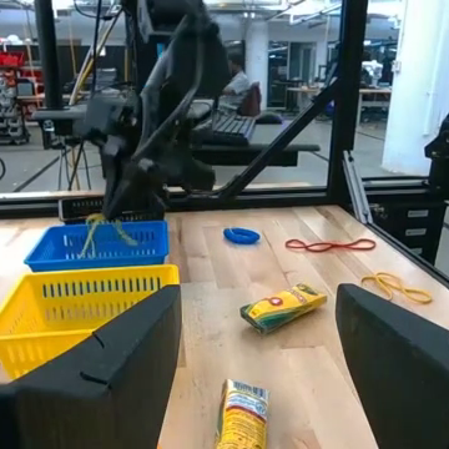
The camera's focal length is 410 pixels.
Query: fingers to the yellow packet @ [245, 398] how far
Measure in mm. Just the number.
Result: 204
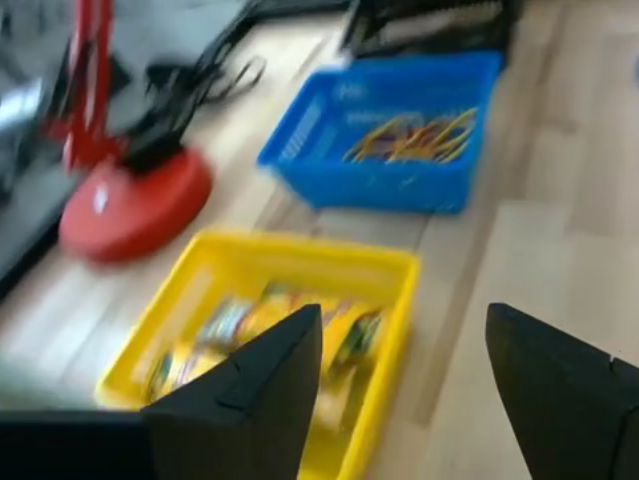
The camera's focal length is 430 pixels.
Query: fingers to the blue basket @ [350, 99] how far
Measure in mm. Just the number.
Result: 289
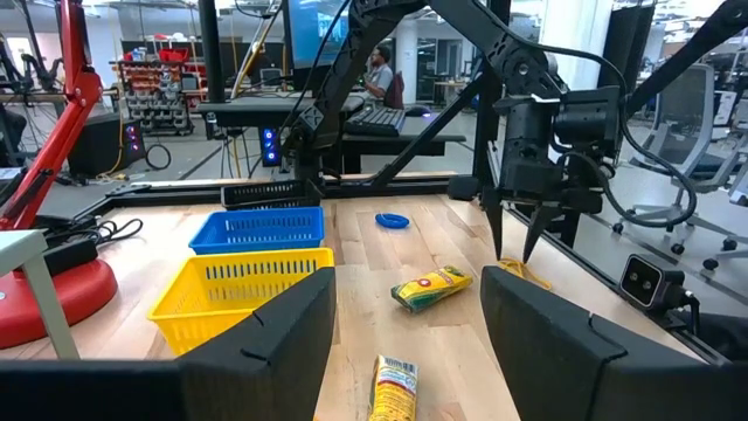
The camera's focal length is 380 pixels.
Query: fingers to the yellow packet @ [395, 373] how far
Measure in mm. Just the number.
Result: 204
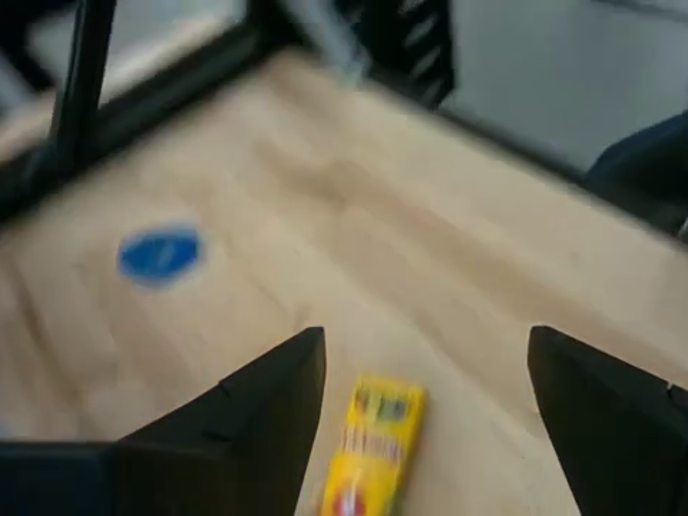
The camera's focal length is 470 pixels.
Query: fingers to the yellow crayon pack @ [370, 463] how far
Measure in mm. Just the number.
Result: 118
